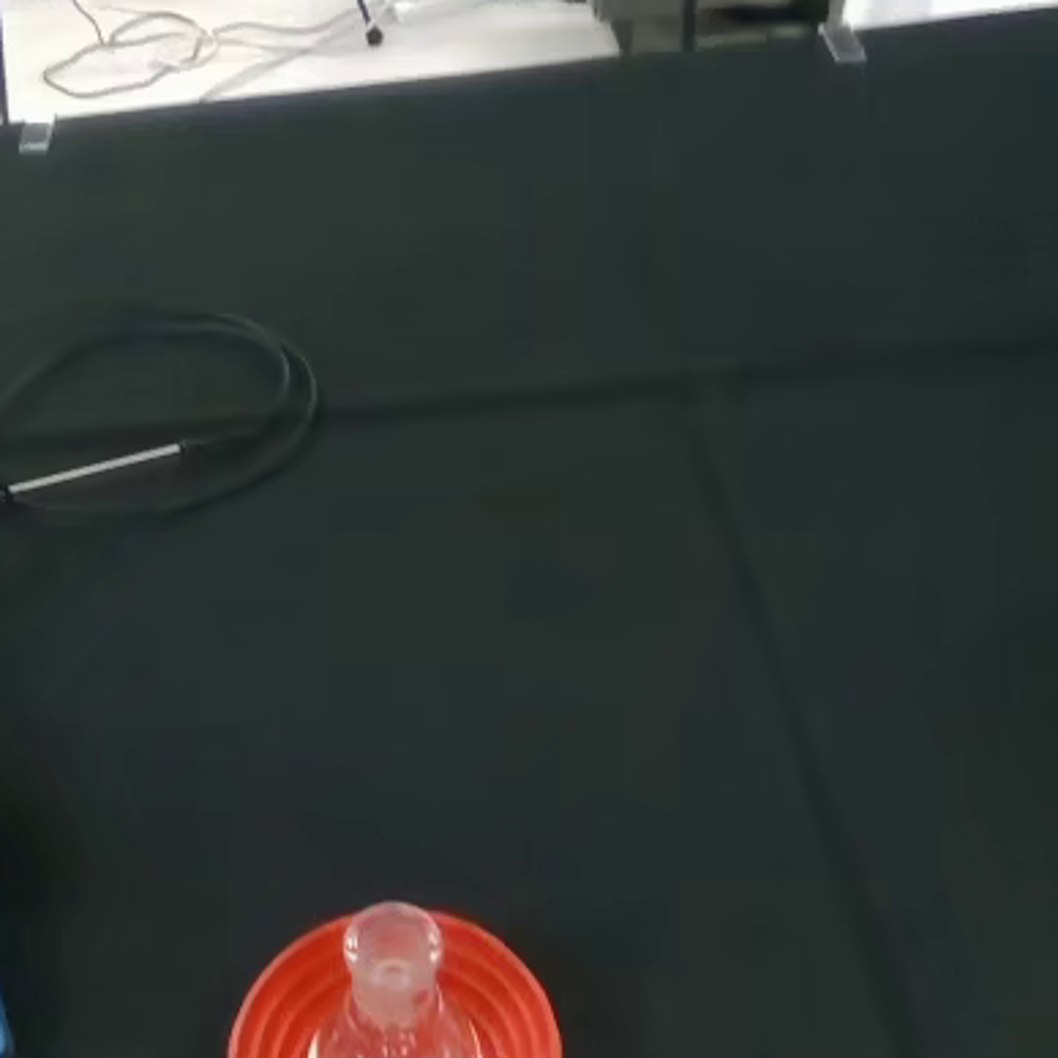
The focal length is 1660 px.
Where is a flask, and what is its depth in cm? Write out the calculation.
Position in the image: (391, 1034)
Endpoints: (331, 1022), (470, 1022)
Apparent size = 470 - 331 = 139 px
True size: about 4.0 cm
Depth = focal length * true size / apparent size = 1660 * 4.0 / 139 = 47.8 cm
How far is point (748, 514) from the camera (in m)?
0.705
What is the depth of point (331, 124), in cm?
100.4
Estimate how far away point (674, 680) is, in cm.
63.7
